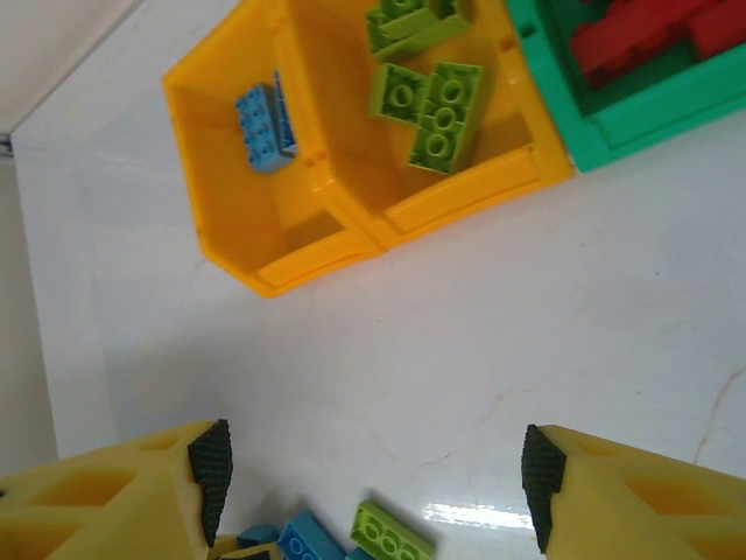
Operator: If the camera rolled a half turn around its lens axis, which side of the image would the light blue plastic brick seen at (254,110) be on, left or right?
Robot: right
Operator: Which arrow key, left or right, moves a cursor on this image from the angled lime brick seen at (457,93) toward the light blue plastic brick seen at (254,110)?
Robot: left
Operator: Cropping away the upper part of the picture bit by bit, which of the angled lime brick seen at (457,93) or the lime green plastic brick seen at (379,533) is the last to remain?
Robot: the lime green plastic brick
Operator: Which word, left or right, makes 'the angled lime brick seen at (457,93) is not to the ___ of the gripper' false from the camera's view?
Robot: right
Operator: Discarding the one that sits lower in the picture, which of the light blue plastic brick seen at (254,110) or the lime green plastic brick seen at (379,533) is kept?
Robot: the light blue plastic brick
